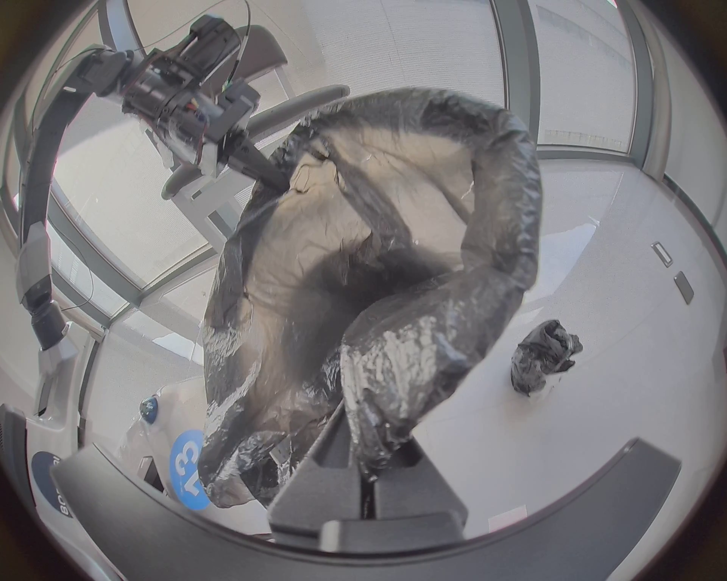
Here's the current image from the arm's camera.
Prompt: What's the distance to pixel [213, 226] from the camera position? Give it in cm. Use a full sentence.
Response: Pixel [213, 226] has a depth from the camera of 30.5 cm.

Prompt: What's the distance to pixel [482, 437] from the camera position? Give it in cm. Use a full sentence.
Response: Pixel [482, 437] has a depth from the camera of 26.8 cm.

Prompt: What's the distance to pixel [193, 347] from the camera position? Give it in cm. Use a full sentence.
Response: Pixel [193, 347] has a depth from the camera of 62.5 cm.

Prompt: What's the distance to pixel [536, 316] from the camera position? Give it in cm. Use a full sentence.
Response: Pixel [536, 316] has a depth from the camera of 34.3 cm.

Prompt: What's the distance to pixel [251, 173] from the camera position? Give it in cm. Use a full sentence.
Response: Pixel [251, 173] has a depth from the camera of 17.0 cm.

